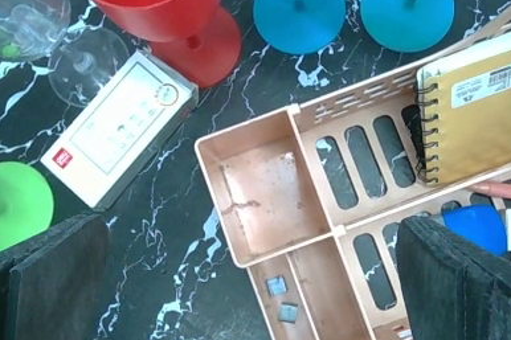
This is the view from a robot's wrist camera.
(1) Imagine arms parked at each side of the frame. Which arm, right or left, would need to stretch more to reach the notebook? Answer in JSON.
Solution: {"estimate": "left"}
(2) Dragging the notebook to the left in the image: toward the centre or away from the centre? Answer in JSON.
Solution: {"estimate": "toward the centre"}
